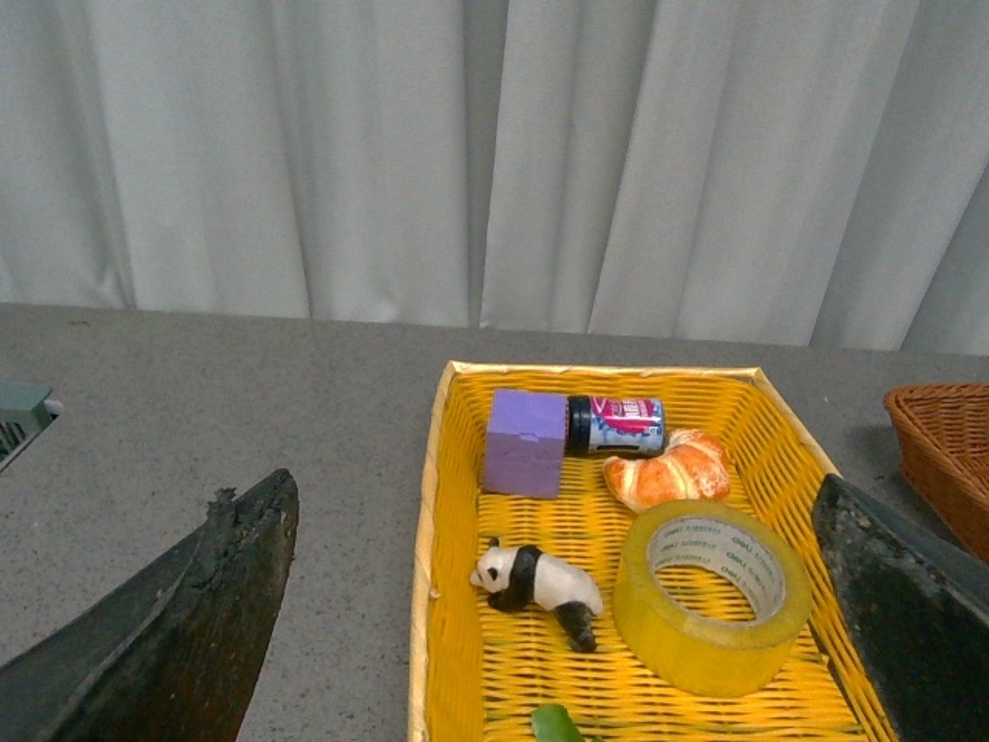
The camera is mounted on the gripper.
1. Are my fingertips within 27 in of the tape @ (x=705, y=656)? (yes/no)
yes
2. Are my fingertips within 30 in of the yellow tray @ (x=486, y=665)? (yes/no)
yes
